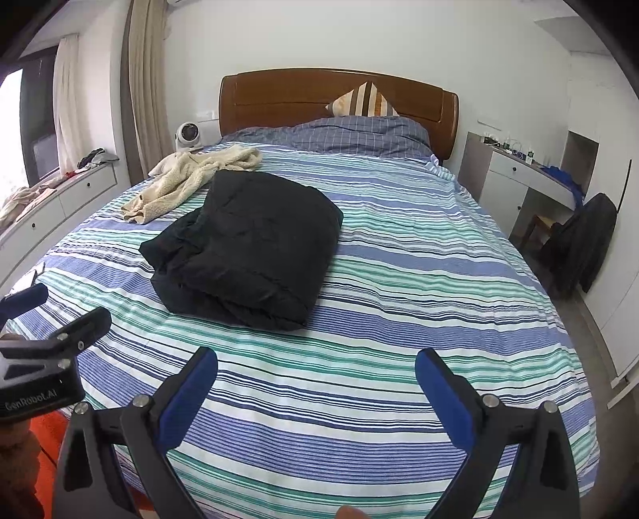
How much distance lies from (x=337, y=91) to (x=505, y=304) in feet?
5.644

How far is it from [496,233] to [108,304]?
1176 millimetres

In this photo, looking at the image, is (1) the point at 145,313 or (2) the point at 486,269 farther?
(2) the point at 486,269

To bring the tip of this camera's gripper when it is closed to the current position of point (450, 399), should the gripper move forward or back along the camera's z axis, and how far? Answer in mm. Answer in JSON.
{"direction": "back", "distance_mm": 57}

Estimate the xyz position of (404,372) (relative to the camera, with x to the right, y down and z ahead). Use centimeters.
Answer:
(11.9, 12.7, 29.1)

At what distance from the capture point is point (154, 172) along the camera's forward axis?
102.4cm

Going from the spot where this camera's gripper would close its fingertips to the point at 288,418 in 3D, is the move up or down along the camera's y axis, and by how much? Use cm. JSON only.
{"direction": "down", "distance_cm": 12.3}

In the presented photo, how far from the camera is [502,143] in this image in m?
1.431

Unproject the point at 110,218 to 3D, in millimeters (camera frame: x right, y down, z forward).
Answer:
(-688, -194, 596)

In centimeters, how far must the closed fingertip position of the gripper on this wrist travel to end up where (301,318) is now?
16.4

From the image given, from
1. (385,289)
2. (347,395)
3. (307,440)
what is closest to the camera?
(307,440)

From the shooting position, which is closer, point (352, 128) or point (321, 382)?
point (321, 382)

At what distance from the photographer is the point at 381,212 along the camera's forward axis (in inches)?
27.04

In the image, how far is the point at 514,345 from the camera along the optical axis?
325 mm

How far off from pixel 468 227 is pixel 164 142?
8.219ft

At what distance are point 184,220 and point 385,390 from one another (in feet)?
1.340

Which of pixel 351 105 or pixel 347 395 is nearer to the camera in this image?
pixel 347 395

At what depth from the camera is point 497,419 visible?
5.2 cm

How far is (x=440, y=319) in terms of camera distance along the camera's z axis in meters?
0.366

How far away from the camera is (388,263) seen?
47.6 centimetres

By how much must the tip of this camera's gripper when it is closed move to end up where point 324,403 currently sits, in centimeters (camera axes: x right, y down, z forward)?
(1.1, 11.1, 12.8)

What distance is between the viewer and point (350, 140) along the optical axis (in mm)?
1317

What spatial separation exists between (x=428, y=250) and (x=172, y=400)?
57.8cm

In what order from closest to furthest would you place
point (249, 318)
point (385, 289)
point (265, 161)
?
1. point (249, 318)
2. point (385, 289)
3. point (265, 161)

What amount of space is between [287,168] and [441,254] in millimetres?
767

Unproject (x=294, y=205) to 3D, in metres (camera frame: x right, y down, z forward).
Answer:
(-0.034, -0.117, 0.390)

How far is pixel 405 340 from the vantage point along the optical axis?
331mm
